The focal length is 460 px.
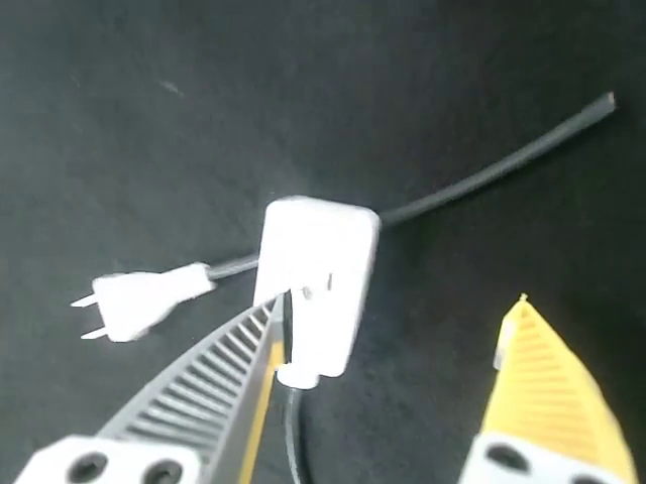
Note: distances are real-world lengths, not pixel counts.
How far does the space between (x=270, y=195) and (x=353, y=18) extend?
0.201ft

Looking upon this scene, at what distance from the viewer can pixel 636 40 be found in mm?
123

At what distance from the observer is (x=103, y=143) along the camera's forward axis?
171mm

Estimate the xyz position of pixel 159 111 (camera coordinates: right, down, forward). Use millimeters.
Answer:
(-54, -44, 164)

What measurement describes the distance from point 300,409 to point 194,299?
0.053 metres

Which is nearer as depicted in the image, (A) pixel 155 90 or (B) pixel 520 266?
(B) pixel 520 266

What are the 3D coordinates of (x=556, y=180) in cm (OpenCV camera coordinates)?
(6.9, -1.5, 13.0)

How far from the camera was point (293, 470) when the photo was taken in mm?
157

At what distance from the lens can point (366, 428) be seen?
5.87 inches

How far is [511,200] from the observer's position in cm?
13.3

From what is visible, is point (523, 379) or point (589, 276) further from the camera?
point (589, 276)

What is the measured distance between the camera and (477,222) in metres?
0.136

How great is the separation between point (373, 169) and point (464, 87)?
0.035m

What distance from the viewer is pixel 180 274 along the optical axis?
16.1cm

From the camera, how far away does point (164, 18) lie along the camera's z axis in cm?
16.2

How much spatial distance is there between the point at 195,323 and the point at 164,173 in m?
0.055

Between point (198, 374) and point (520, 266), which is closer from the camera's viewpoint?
point (198, 374)

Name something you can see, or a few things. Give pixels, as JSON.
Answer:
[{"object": "white socket", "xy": [318, 278]}]
